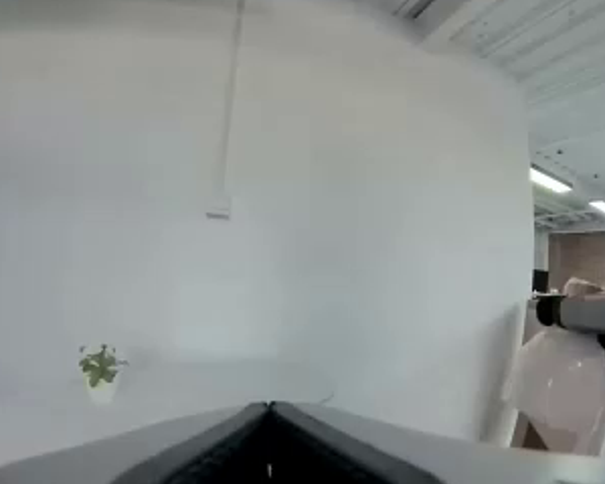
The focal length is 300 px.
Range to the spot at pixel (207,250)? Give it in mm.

I'd say 1119 mm.

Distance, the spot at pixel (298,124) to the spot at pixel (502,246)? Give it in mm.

My estimate is 1408 mm.

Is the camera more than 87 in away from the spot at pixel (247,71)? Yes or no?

no

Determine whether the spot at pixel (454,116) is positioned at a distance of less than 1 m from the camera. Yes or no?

no

